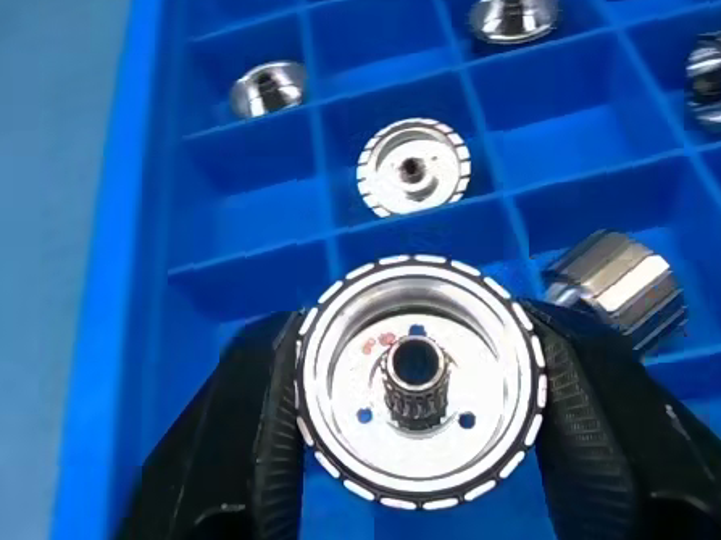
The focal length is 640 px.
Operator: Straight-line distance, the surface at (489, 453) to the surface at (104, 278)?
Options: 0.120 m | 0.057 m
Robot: 0.120 m
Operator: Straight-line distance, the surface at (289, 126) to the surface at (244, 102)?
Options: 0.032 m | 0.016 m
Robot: 0.032 m
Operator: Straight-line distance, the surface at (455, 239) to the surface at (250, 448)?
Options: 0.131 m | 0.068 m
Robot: 0.131 m
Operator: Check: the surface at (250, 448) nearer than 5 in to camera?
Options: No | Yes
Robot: Yes
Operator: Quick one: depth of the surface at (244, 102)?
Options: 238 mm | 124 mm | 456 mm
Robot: 238 mm
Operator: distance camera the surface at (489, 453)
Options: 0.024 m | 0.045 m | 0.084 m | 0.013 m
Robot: 0.084 m
